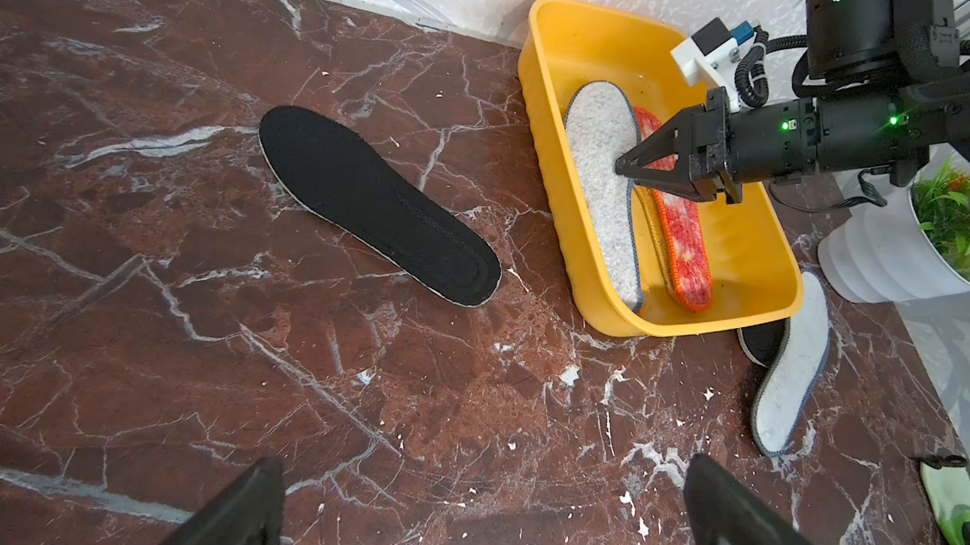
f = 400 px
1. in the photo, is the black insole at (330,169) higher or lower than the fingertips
Higher.
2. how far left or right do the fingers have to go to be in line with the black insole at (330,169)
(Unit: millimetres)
132 mm left.
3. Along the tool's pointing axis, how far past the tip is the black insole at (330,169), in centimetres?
26.6 cm.
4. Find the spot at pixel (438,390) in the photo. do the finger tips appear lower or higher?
Lower.
